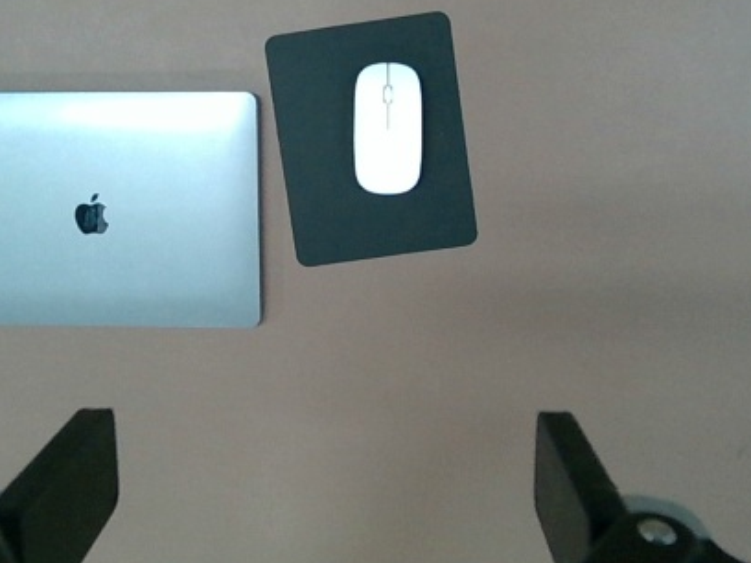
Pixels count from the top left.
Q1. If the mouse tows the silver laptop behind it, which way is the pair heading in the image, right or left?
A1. right

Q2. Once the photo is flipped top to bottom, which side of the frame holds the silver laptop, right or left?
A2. left

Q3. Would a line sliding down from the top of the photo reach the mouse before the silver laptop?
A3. yes

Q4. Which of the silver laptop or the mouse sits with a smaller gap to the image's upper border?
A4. the mouse

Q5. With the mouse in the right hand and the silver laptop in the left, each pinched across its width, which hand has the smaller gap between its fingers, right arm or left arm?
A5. right arm

